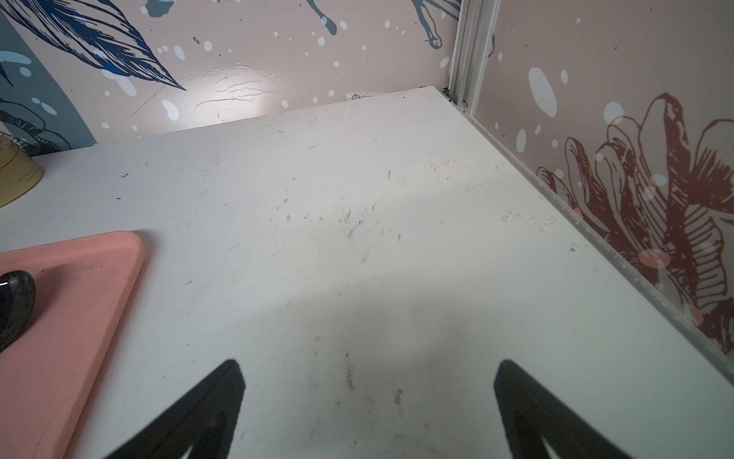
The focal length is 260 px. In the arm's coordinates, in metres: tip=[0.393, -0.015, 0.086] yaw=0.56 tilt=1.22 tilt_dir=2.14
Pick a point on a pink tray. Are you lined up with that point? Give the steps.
Pink tray: at (85, 271)
Spot straight below the gripper: (372, 417)
Offset right in the image ~ -0.251 m
Offset up in the image ~ 0.097 m
Image right, in the arm's axes = (cos(yaw), sin(yaw)) = (cos(0.56), sin(0.56)) = (0.847, 0.531)
Image up, in the arm's axes = (-sin(yaw), cos(yaw)) = (-0.531, 0.847)
Move = offset right * image right + offset up * image up = -0.251 * (0.847, 0.531) + 0.097 * (-0.531, 0.847) = (-0.264, -0.051) m
Target = tip + move = (0.393, -0.015) + (-0.264, -0.051) = (0.129, -0.066) m
Distance to move = sqrt((-0.264)**2 + (-0.051)**2) = 0.269 m
Lined up (within 0.02 m)? 0.269 >= 0.02, so no
